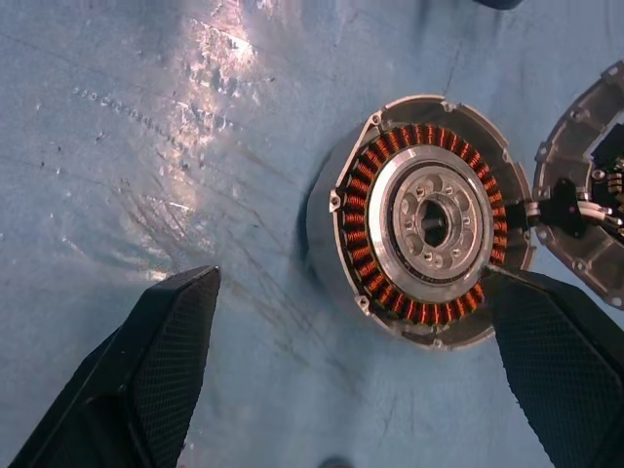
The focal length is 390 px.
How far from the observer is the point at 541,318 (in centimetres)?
7.7

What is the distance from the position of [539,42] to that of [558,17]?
0.026m

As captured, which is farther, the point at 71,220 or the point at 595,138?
the point at 595,138

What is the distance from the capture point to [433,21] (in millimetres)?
188

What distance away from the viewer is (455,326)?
149 millimetres

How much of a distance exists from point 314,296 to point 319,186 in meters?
0.044

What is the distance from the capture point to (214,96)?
14.0cm

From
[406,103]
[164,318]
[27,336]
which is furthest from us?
[406,103]

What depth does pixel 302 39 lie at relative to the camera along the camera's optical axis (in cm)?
15.7

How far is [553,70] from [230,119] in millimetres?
198

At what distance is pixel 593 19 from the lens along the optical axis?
24.2cm

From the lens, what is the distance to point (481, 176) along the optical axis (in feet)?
0.522

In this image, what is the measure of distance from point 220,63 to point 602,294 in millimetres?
166

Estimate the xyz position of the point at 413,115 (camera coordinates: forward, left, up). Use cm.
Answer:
(14.9, -4.1, 4.6)

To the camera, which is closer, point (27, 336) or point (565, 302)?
point (565, 302)

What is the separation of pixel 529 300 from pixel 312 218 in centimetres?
7.9

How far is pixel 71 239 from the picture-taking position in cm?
11.9

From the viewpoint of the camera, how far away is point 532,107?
0.214 m

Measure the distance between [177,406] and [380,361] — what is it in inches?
4.35

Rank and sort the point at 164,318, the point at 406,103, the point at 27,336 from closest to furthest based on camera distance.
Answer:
1. the point at 164,318
2. the point at 27,336
3. the point at 406,103

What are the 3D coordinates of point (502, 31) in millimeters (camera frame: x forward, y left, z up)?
(208, -107, 111)

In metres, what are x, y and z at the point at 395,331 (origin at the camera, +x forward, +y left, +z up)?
(0.134, -0.031, -0.034)
